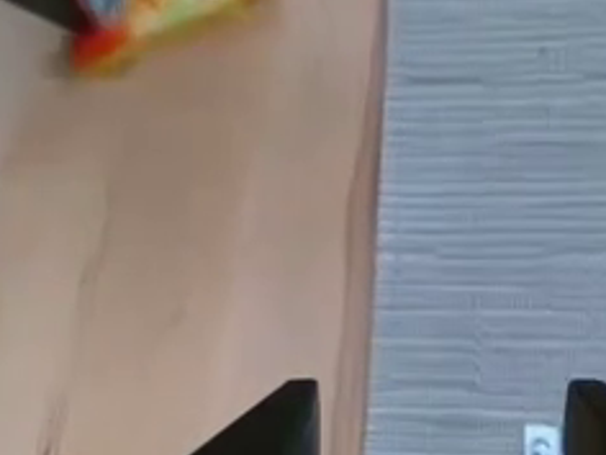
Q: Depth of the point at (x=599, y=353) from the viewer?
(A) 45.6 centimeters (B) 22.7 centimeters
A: (B)
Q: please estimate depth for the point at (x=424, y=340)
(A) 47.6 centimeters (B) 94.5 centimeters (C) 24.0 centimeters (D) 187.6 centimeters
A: (C)
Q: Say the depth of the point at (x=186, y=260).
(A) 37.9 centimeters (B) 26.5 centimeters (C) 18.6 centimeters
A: (B)
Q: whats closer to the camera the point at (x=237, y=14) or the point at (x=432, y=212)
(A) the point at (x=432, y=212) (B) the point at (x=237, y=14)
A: (A)
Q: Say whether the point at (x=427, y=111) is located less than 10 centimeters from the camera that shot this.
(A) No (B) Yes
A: (A)
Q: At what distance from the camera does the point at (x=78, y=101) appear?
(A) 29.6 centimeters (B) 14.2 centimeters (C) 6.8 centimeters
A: (A)
